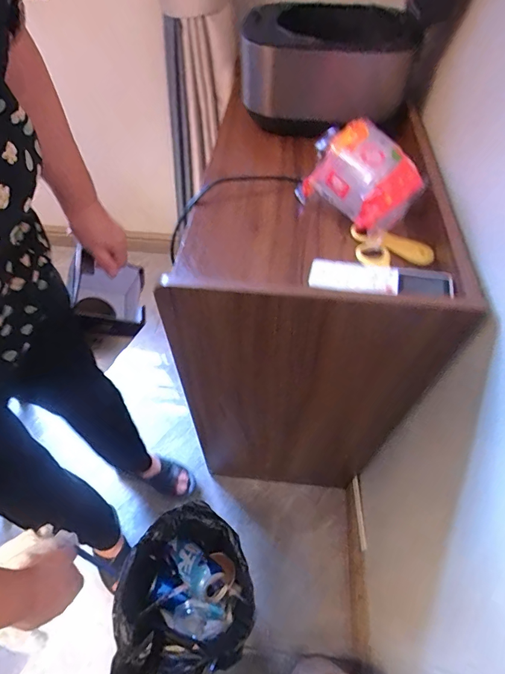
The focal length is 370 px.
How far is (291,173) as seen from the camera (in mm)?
690

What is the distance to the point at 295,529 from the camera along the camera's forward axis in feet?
3.422

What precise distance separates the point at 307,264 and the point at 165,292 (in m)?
0.214

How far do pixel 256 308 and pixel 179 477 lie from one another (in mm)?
708

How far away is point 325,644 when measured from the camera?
2.944ft

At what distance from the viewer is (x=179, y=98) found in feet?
3.310

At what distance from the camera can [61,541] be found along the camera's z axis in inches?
20.80

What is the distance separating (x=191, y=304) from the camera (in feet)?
1.554

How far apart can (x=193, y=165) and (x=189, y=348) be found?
76.2 centimetres

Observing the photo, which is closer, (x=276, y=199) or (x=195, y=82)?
(x=276, y=199)

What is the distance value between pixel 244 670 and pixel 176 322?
84.4cm

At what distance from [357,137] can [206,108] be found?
649mm

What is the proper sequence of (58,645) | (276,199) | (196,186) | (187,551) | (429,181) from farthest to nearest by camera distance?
1. (196,186)
2. (58,645)
3. (187,551)
4. (276,199)
5. (429,181)

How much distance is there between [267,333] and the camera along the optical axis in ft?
1.700

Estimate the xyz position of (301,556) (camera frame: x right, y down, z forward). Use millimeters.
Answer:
(133, 602, 1019)

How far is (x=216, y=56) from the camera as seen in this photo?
35.88 inches

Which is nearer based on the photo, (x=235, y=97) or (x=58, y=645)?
(x=235, y=97)

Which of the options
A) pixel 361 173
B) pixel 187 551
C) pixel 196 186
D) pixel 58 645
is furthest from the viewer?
pixel 196 186

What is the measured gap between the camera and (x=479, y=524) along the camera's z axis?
807mm

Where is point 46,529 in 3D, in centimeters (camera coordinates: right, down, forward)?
(-30.2, 28.0, 54.2)

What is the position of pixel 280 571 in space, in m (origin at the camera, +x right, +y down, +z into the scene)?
(0.076, 0.636, 1.007)

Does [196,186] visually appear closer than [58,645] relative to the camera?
No

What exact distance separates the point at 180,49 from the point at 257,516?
4.118 feet
